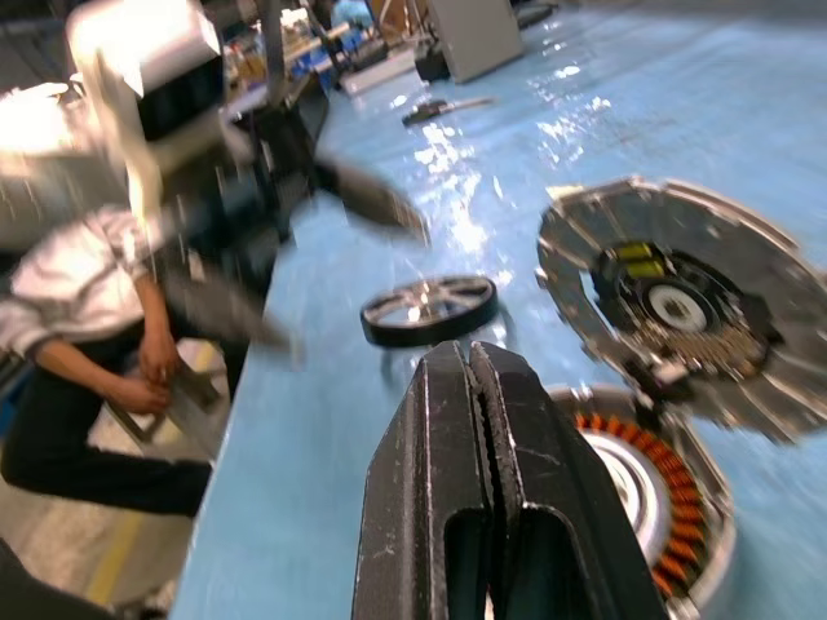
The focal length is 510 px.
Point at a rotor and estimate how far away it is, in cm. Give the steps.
Pixel: (427, 309)
Edge pixels: (362, 329), (496, 295)
Size in pixels = √((496 - 362)² + (329 - 295)²) = 138 px
Actual size ≈ 7.9 cm
Depth = focal length · actual size / size in pixels = 510 · 7.9 / 138 = 29.2 cm
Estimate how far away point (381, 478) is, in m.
0.068
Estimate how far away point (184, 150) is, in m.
0.207
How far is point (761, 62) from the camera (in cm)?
45.9
